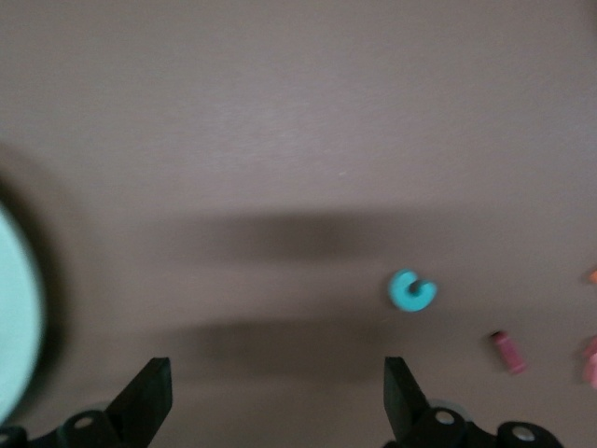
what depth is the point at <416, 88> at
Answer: 8.2 inches
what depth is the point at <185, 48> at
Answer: 8.0 inches
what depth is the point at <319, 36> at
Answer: 8.0 inches
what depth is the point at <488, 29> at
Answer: 8.0 inches
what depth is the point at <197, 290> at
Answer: 8.7 inches
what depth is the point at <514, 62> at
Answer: 8.1 inches
